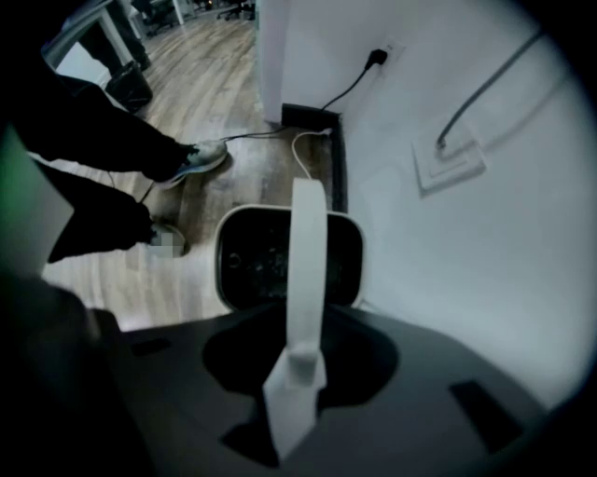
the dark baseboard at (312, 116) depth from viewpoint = 41.2 centimeters.
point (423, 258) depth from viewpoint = 14.9 centimeters.
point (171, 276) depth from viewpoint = 37.1 centimeters.
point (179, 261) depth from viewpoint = 37.9 centimeters.
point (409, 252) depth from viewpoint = 17.4 centimeters.
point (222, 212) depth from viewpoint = 41.1 centimeters.
